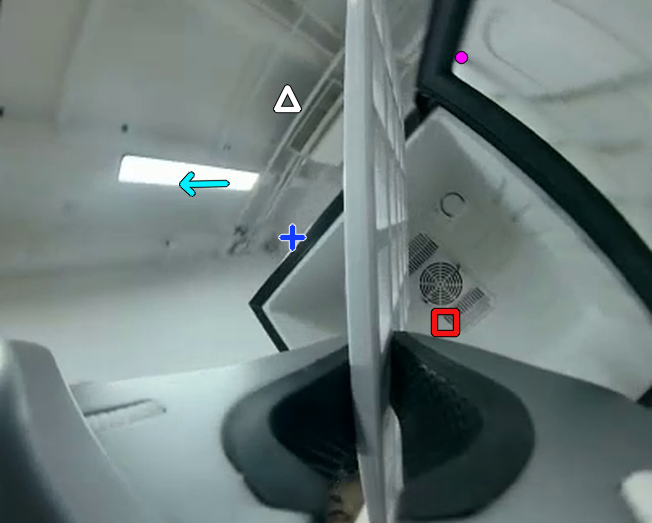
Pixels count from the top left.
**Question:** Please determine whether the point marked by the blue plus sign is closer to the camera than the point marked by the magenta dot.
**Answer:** no

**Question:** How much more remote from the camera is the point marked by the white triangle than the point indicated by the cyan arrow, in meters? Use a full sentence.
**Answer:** Measured from the camera, the point marked by the white triangle sits behind the point indicated by the cyan arrow by 0.48 m.

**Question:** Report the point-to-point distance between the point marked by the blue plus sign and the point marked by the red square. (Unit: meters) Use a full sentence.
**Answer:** Going straight from the point marked by the blue plus sign to the point marked by the red square covers 3.36 m.

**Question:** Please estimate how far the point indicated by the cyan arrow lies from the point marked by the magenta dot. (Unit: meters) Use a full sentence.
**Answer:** Going straight from the point indicated by the cyan arrow to the point marked by the magenta dot covers 2.17 m.

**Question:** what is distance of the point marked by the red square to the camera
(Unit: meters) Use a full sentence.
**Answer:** The range from the camera to the point marked by the red square is 0.43 m.

